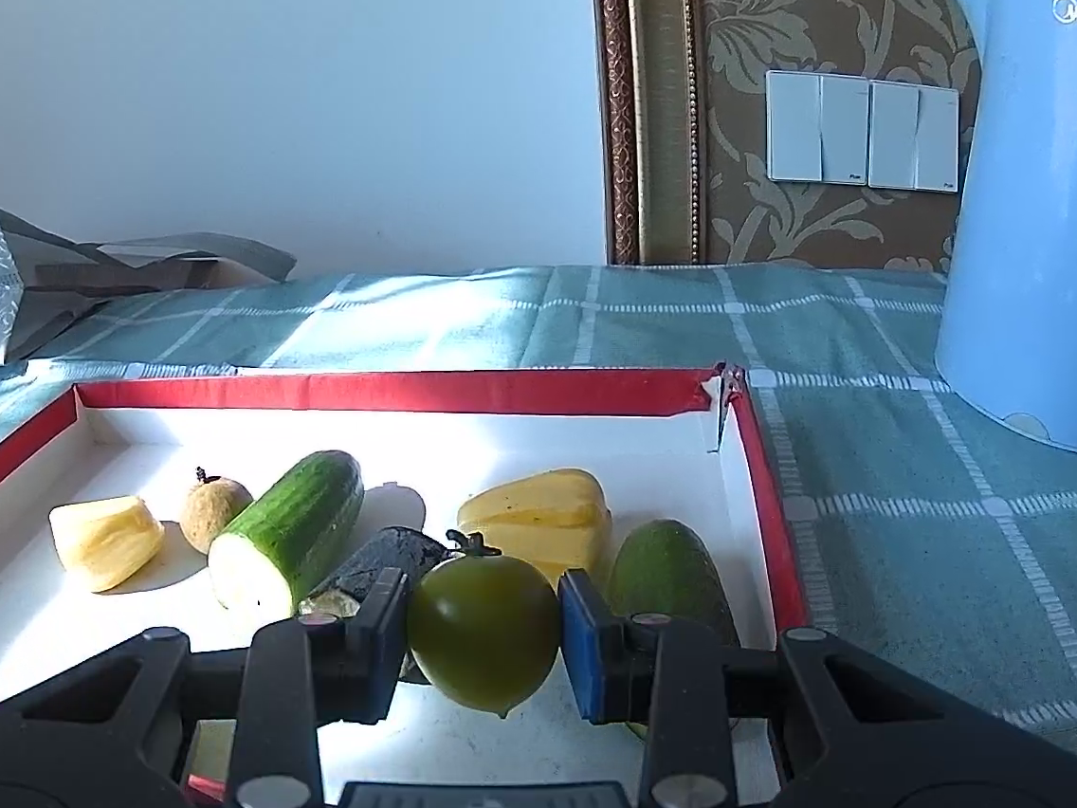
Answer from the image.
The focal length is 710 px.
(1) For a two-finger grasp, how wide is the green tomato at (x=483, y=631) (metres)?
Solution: 0.030 m
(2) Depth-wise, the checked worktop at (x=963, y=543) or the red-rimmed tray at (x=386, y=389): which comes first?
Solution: the checked worktop
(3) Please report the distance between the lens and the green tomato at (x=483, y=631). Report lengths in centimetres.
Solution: 12.4 cm
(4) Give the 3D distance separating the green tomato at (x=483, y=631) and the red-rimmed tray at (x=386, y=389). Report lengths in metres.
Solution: 0.185 m
